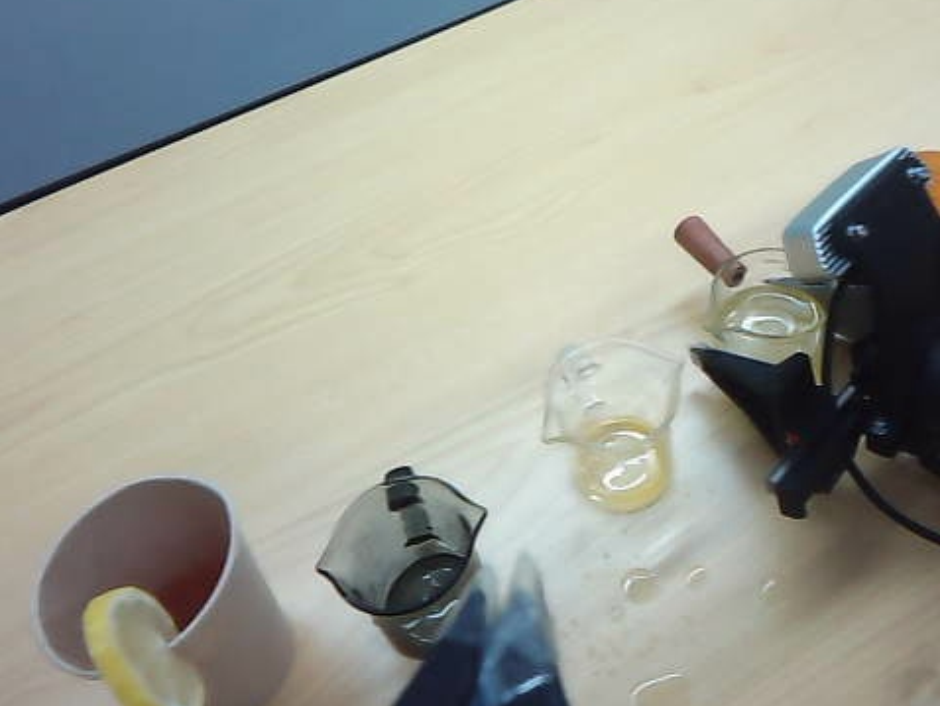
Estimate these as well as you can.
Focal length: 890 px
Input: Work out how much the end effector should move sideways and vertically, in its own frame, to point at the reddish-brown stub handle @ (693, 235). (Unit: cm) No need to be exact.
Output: Right 7 cm / down 14 cm.
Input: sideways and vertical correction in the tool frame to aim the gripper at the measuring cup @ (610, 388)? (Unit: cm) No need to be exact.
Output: Right 2 cm / down 20 cm.
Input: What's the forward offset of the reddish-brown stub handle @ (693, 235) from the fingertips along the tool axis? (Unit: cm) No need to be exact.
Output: About 37 cm.
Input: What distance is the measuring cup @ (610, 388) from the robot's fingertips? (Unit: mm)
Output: About 379 mm.
